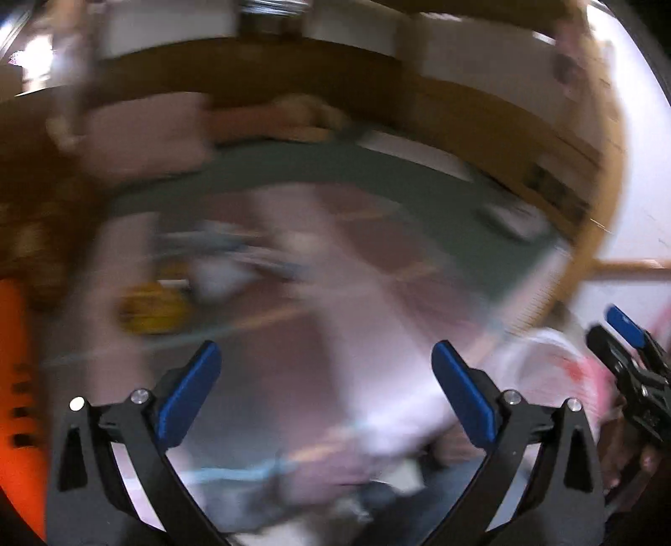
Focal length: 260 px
Could you check if pixel (409, 282) is closer to the camera than 10in?
(1) Yes
(2) No
Answer: (2)
I need to know which is nearer the camera, the yellow wrapper @ (152, 311) or pixel (506, 106).
(1) the yellow wrapper @ (152, 311)
(2) pixel (506, 106)
Answer: (1)
Nearer to camera: pixel (524, 204), or the pink plaid blanket @ (356, 336)?
(1) the pink plaid blanket @ (356, 336)
(2) pixel (524, 204)
Answer: (1)
Tell me how much more distant pixel (523, 198) is than pixel (174, 196).
(1) 25.0in
(2) 15.2in
Answer: (2)
